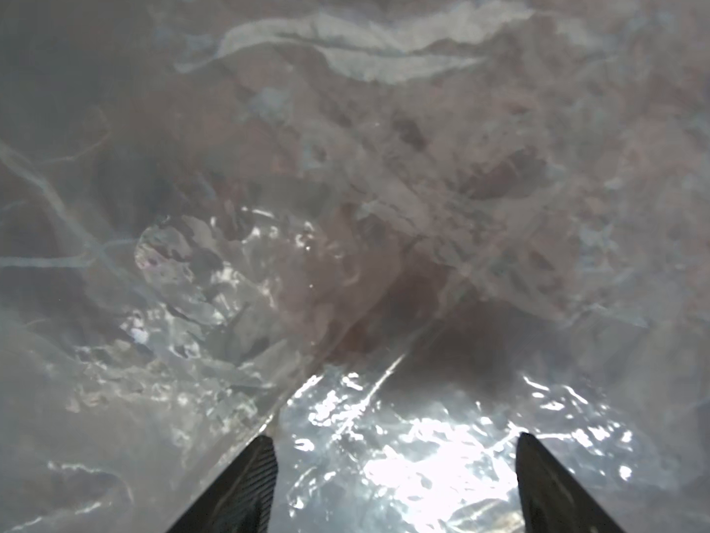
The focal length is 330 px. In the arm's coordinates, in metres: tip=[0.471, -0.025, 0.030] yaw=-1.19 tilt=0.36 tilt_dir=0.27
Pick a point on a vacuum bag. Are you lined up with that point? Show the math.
Vacuum bag: pixel (435, 462)
Where the gripper would land: (395, 426)
Offset right in the picture ≈ 0.013 m
Offset up in the picture ≈ -0.013 m
Picture right, in the arm's axes = (cos(yaw), sin(yaw)) = (cos(-1.19), sin(-1.19)) = (0.372, -0.928)
Picture up, in the arm's axes = (-sin(yaw), cos(yaw)) = (0.928, 0.372)
Move = offset right × picture right + offset up × picture up = 0.013 × (0.372, -0.928) + (-0.013) × (0.928, 0.372) = (-0.007, -0.017) m
New position = tip + move = (0.471, -0.025) + (-0.007, -0.017) = (0.464, -0.042) m
Distance to move = √((-0.007)² + (-0.017)²) = 0.018 m
Lined up (within 0.02 m)? 0.018 < 0.02, so yes
